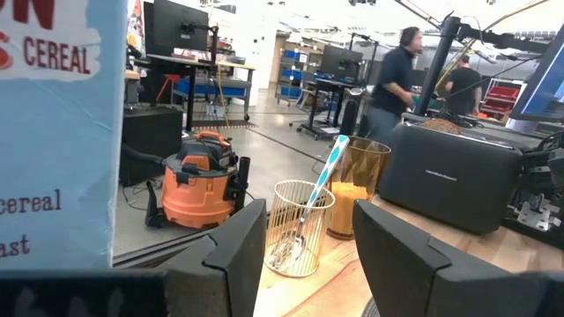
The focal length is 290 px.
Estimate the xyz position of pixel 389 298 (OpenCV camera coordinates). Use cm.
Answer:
(2.9, 3.7, 7.7)

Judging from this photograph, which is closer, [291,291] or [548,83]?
[291,291]

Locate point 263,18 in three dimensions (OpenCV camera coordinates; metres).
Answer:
(-0.405, -2.825, 5.589)

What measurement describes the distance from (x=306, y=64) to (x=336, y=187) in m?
5.708

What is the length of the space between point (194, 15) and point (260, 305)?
340.2 cm

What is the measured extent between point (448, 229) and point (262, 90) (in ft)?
18.594

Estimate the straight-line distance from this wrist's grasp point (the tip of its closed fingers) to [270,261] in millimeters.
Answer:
295

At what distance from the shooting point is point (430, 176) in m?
0.580

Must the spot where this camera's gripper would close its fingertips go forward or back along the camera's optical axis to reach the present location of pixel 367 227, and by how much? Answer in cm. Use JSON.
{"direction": "back", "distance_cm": 2.0}

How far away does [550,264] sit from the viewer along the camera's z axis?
0.519 meters

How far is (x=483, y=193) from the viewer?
1.763 feet

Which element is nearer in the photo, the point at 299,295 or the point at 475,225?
the point at 299,295

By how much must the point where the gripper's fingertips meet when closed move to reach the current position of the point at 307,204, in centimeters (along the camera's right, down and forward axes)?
(2.2, 4.0, 28.3)

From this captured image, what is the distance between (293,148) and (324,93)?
4.910ft

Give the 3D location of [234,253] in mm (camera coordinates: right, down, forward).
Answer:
(-11, 21, 65)

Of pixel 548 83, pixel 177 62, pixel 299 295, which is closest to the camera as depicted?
pixel 299 295

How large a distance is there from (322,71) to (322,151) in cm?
138.4

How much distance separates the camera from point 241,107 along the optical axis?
5.668 m

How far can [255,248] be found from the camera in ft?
0.272

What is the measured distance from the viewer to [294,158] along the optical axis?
384.0cm

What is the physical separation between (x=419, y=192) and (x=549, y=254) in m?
0.269

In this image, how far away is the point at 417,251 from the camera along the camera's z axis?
0.215 feet

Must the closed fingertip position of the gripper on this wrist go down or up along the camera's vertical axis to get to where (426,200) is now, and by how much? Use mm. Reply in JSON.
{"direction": "down", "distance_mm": 62}

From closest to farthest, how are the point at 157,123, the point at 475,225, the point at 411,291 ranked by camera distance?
1. the point at 411,291
2. the point at 475,225
3. the point at 157,123

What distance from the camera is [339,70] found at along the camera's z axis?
4791 mm

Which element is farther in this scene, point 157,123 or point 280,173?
point 280,173

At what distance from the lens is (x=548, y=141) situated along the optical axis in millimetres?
517
